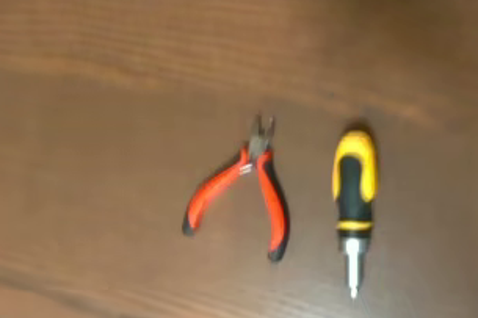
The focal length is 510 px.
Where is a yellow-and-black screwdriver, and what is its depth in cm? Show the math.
Position in the image: (354, 169)
Opposite edges: (354, 130), (354, 296)
Size in pixels = 296 - 130 = 166 px
Physical size ≈ 12.2 cm
Distance from the camera = focal length * physical size / size in pixels = 510 * 12.2 / 166 = 37.5 cm
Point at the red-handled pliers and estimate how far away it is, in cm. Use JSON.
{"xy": [253, 160], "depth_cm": 39.6}
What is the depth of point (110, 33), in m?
0.43
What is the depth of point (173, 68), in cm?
41.9
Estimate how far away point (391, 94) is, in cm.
38.0
